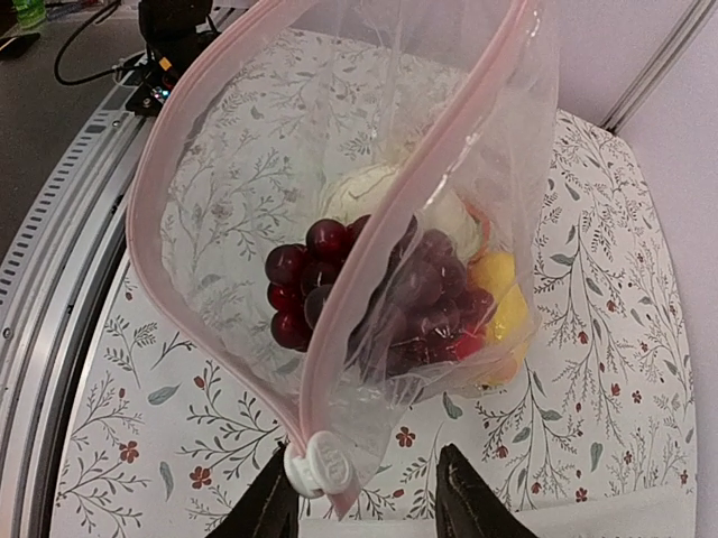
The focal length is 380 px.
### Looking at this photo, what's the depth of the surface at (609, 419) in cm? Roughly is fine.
33cm.

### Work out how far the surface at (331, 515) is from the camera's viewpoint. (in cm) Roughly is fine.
25cm.

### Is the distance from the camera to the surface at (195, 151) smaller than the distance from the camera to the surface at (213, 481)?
No.

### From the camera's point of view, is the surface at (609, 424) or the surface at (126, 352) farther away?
The surface at (609, 424).

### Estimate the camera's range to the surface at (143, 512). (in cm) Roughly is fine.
22cm.

